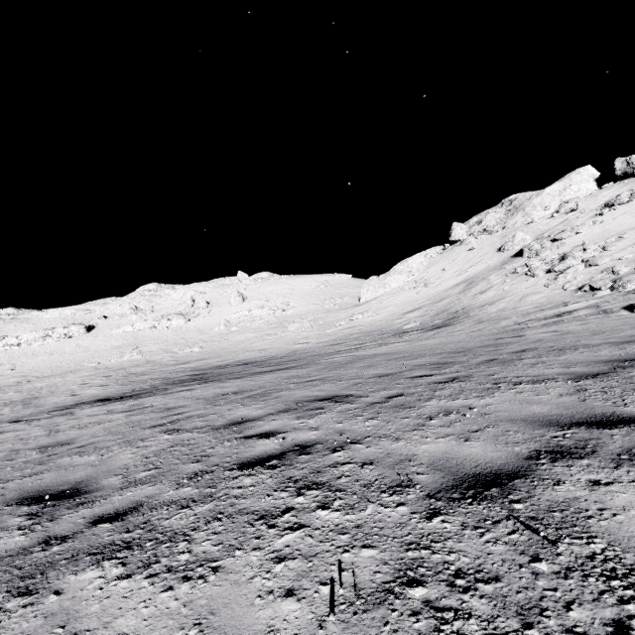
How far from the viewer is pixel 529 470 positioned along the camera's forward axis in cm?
243

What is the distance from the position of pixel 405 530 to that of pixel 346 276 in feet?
232

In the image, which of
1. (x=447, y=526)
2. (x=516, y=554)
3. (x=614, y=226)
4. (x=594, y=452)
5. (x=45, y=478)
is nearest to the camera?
(x=516, y=554)

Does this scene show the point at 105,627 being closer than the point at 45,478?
Yes

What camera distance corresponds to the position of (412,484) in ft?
7.82

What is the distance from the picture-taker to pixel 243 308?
54.6 meters

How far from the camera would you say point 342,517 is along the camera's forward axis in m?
2.20

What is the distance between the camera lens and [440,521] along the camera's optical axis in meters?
2.00

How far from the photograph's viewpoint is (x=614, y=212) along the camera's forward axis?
27672 millimetres

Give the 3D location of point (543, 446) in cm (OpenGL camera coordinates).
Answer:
(197, -113, -278)

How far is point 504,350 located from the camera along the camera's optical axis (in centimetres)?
949

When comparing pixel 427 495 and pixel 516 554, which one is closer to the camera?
pixel 516 554

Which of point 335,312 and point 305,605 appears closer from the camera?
point 305,605

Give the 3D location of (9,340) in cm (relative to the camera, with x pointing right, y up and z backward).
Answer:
(-4424, -335, -4559)

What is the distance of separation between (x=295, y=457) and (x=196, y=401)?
6.62 metres

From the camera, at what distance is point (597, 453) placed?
2521mm

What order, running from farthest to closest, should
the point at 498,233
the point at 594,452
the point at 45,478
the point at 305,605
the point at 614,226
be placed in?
1. the point at 498,233
2. the point at 614,226
3. the point at 45,478
4. the point at 594,452
5. the point at 305,605

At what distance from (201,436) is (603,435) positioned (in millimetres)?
4983

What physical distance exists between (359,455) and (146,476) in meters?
2.48

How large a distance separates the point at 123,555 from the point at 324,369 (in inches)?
391

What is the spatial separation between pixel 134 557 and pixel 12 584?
0.76 metres

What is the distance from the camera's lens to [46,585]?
1977 mm

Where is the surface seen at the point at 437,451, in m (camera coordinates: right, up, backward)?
(1.13, -1.27, -3.00)
